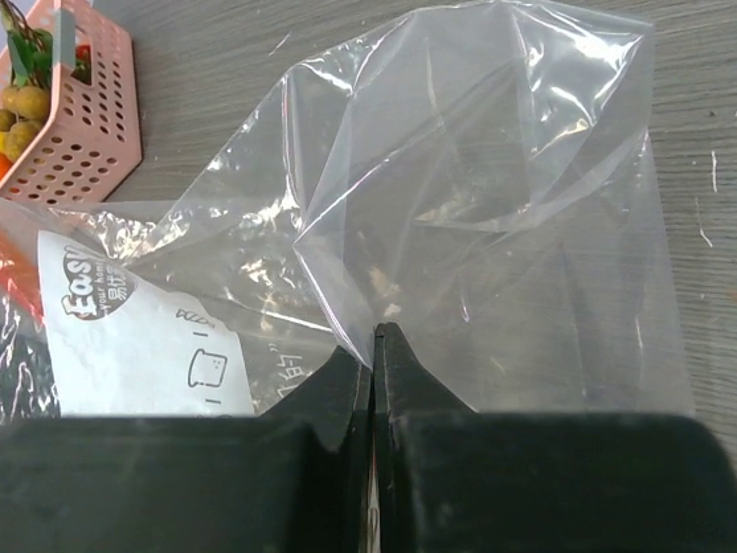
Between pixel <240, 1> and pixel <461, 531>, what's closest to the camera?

pixel <461, 531>

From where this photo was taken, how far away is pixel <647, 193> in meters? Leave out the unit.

0.204

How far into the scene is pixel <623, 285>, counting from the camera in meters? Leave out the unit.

0.202

